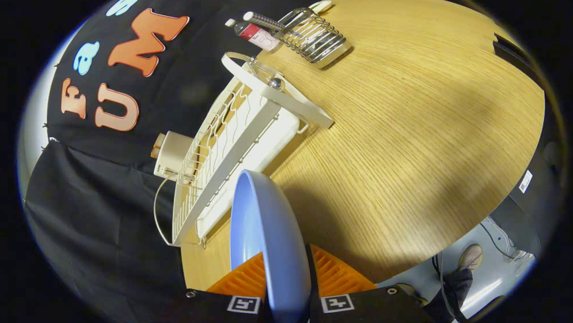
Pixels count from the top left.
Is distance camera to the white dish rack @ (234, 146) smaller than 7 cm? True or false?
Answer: False.
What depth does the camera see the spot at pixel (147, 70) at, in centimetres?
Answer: 55.4 cm.
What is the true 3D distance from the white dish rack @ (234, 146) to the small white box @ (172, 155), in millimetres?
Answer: 494 mm.
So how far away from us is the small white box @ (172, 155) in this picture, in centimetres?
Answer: 53.8 cm.
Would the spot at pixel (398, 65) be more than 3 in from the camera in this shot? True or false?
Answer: True.
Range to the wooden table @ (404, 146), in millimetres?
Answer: 116 mm.
